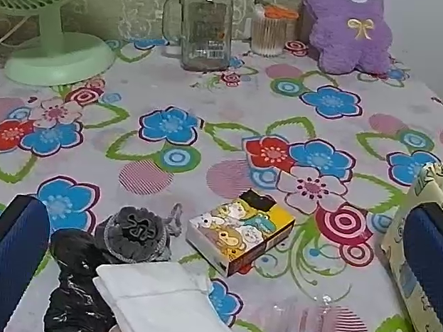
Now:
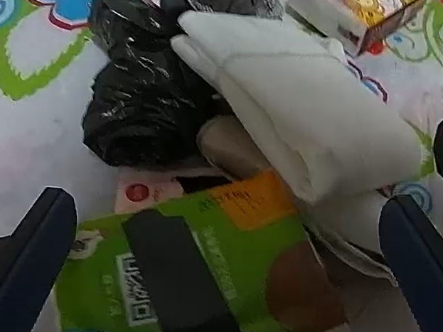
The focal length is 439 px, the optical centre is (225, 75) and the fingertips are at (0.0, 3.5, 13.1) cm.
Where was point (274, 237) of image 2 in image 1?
out of view
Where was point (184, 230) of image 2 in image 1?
out of view
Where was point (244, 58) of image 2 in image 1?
[128, 298]
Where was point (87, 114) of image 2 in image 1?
[46, 315]
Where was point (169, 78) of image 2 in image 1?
[91, 300]
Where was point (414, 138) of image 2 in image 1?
out of view
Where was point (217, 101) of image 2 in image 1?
[115, 318]
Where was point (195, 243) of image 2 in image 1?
out of view
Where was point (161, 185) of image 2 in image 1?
out of view
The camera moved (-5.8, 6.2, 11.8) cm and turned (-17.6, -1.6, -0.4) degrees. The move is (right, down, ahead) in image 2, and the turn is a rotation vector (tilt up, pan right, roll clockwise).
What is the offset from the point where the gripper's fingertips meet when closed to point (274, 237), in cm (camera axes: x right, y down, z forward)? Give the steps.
Match in image 1: out of view, so can't triangulate
Estimated depth ≈ 11.4 cm
Right of the camera ≈ 1.3 cm
Down from the camera ≈ 4.4 cm
From the fingertips = (right, down, depth) − fingertips = (1.3, 4.4, 11.4) − (0.0, 3.5, 13.1) = (1.3, 0.9, -1.7) cm
Between the fingers? yes
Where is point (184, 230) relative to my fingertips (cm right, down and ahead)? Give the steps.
Match in image 1: out of view, so can't triangulate
Estimated depth ≈ 11.5 cm
Right of the camera ≈ -1.1 cm
Down from the camera ≈ 4.3 cm
From the fingertips = (right, down, depth) − fingertips = (-1.1, 4.3, 11.5) − (0.0, 3.5, 13.1) = (-1.1, 0.8, -1.6) cm
Between the fingers? yes
